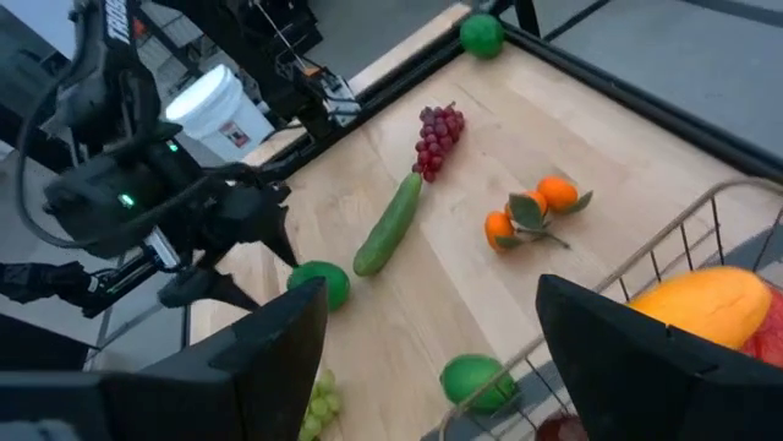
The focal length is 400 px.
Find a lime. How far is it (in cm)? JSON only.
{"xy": [480, 28], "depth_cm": 64.8}
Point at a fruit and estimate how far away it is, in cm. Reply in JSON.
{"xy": [713, 300], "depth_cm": 24.4}
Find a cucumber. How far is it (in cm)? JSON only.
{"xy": [387, 233], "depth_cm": 52.4}
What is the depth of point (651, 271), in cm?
37.1
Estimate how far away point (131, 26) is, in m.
0.398
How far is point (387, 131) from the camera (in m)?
0.709
